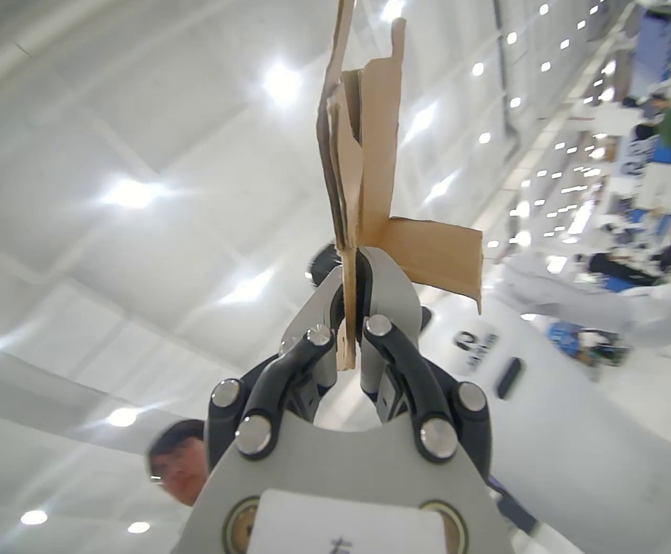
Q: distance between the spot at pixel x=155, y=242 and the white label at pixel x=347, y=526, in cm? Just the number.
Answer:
455.8
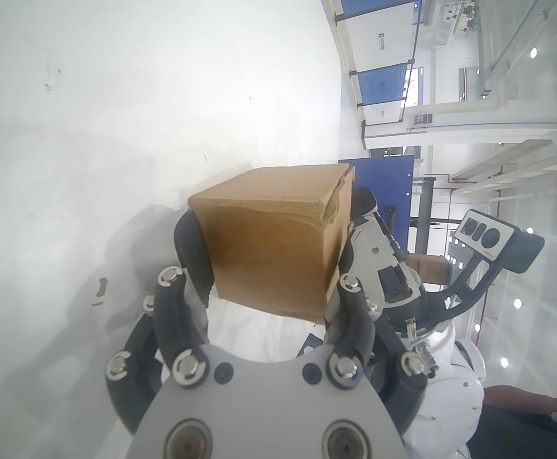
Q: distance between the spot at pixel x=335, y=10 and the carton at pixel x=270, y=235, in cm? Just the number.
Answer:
390.7
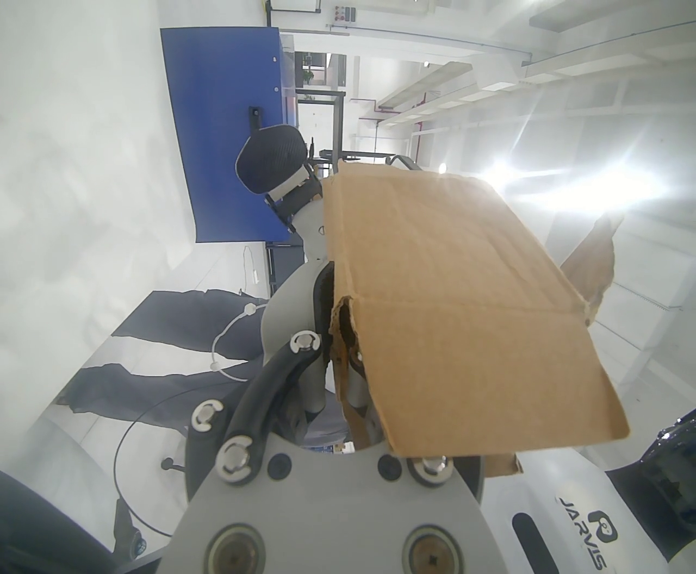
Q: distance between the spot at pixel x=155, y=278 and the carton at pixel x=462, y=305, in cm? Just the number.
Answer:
41.7
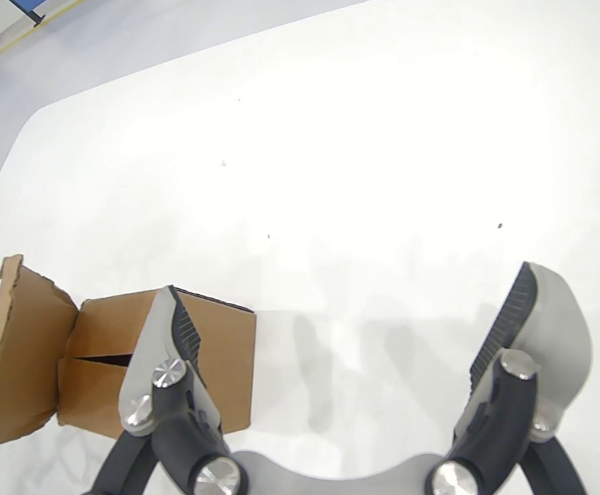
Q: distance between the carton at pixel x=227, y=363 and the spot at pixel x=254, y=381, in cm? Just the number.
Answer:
3.3
